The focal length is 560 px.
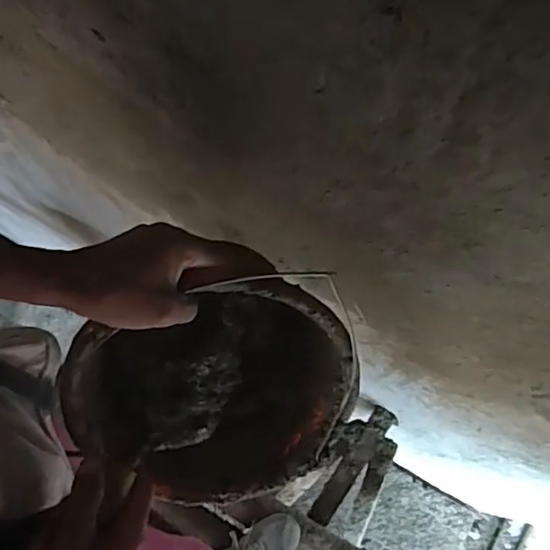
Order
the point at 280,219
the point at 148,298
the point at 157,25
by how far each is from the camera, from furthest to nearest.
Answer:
the point at 280,219
the point at 157,25
the point at 148,298

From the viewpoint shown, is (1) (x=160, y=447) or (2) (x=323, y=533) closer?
(1) (x=160, y=447)

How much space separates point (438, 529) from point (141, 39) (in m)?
2.62

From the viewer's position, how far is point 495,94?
0.33m

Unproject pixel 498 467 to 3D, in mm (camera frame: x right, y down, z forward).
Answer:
(511, 441, 1288)

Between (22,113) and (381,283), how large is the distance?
25.64 inches

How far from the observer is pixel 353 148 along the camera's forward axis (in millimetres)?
465

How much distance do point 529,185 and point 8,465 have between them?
46.0 centimetres

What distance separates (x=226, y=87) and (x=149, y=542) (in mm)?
588

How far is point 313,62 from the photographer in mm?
399

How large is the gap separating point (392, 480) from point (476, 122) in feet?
8.19

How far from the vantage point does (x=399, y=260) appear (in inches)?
23.96

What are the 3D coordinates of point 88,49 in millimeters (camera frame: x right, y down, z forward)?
(-187, -226, 566)

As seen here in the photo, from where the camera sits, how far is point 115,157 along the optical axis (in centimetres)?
82.6

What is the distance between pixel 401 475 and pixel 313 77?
2.48m

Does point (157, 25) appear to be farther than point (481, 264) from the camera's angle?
No

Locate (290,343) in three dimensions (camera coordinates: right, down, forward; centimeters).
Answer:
(1.5, 6.7, 55.2)

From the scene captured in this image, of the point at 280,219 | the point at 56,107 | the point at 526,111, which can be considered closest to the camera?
the point at 526,111

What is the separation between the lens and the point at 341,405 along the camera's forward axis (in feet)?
1.59

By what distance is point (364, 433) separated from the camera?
1.43m

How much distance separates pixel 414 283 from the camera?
64.3 cm

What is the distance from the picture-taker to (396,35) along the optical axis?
1.099 feet

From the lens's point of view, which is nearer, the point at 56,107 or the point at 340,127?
the point at 340,127
